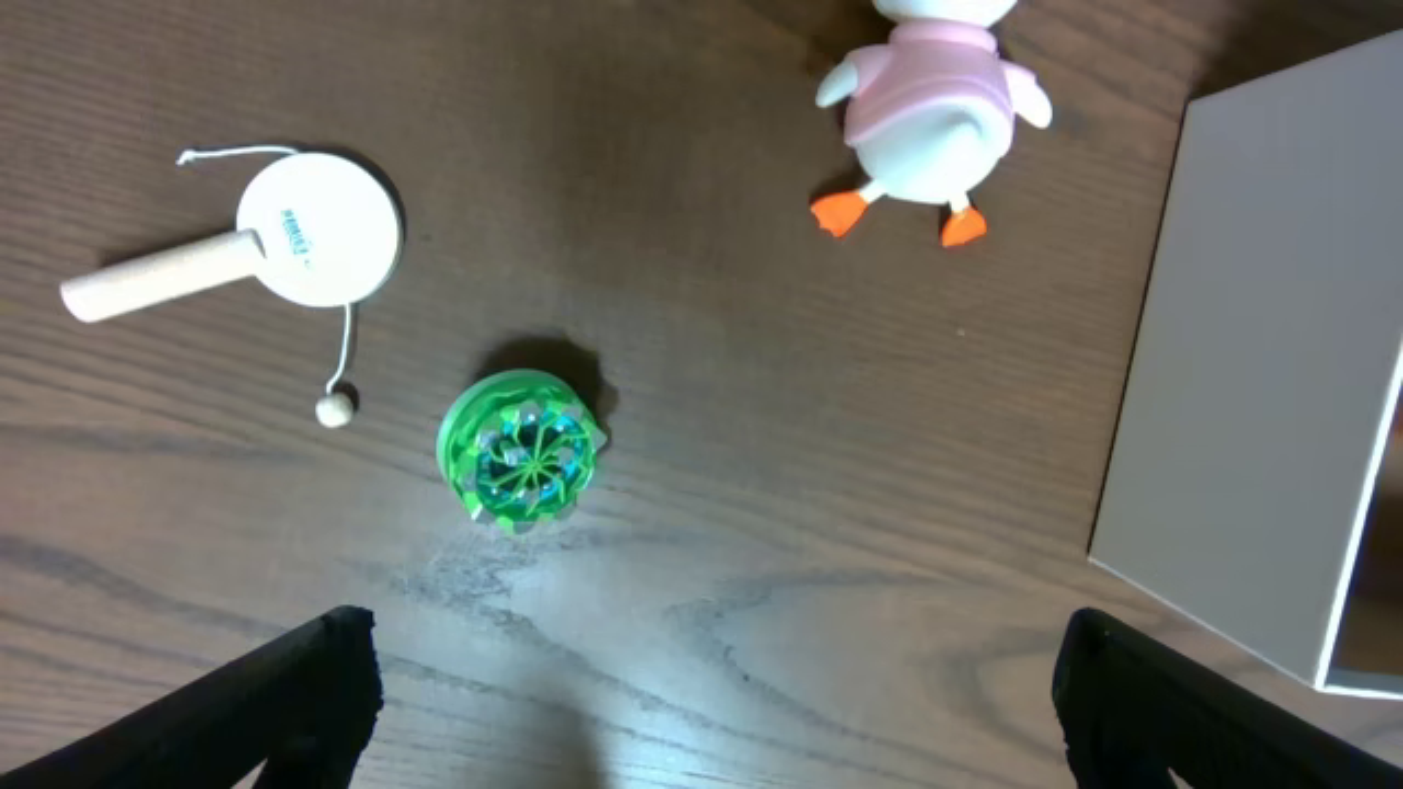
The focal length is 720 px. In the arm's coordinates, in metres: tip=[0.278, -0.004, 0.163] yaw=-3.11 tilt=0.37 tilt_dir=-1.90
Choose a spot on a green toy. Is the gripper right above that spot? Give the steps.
Green toy: pixel (522, 439)
Spot straight below the gripper: (643, 433)
Offset right in the picture ≈ -0.041 m
Offset up in the picture ≈ 0.004 m
Picture right, in the arm's axes = (cos(yaw), sin(yaw)) = (cos(-3.11), sin(-3.11)) = (-1.000, -0.032)
Picture up, in the arm's axes = (-sin(yaw), cos(yaw)) = (0.032, -1.000)
Move = offset right × picture right + offset up × picture up = -0.041 × (-1.000, -0.032) + 0.004 × (0.032, -1.000) = (0.041, -0.003) m
New position = tip + move = (0.278, -0.004) + (0.041, -0.003) = (0.319, -0.007) m
Length of the move = √(0.041² + (-0.003)²) = 0.041 m
Lined up (within 0.02 m)? 0.041 ≥ 0.02, so no
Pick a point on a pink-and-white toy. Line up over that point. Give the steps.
Pink-and-white toy: pixel (932, 88)
Spot straight below the gripper: (643, 433)
Offset right in the picture ≈ 0.086 m
Offset up in the picture ≈ 0.113 m
Picture right, in the arm's axes = (cos(yaw), sin(yaw)) = (cos(-3.11), sin(-3.11)) = (-1.000, -0.032)
Picture up, in the arm's axes = (-sin(yaw), cos(yaw)) = (0.032, -1.000)
Move = offset right × picture right + offset up × picture up = 0.086 × (-1.000, -0.032) + 0.113 × (0.032, -1.000) = (-0.082, -0.116) m
New position = tip + move = (0.278, -0.004) + (-0.082, -0.116) = (0.196, -0.120) m
Length of the move = √((-0.082)² + (-0.116)²) = 0.142 m
Already lined up (within 0.02 m)? 0.142 ≥ 0.02, so no
